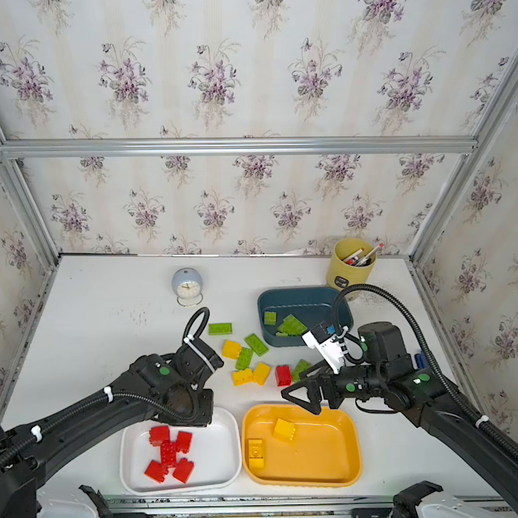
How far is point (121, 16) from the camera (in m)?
0.821
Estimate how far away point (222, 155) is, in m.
1.063
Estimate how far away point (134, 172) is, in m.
1.092
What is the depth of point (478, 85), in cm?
90.5
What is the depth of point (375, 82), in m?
0.918
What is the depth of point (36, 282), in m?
1.191
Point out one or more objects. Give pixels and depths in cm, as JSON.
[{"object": "yellow curved lego brick", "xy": [256, 443], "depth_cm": 84.5}]
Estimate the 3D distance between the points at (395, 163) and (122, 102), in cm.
74.3
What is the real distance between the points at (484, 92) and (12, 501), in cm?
120.0
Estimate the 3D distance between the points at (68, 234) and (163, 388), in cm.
84.9
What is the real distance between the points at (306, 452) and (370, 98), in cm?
85.1
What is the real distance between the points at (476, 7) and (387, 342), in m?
0.743
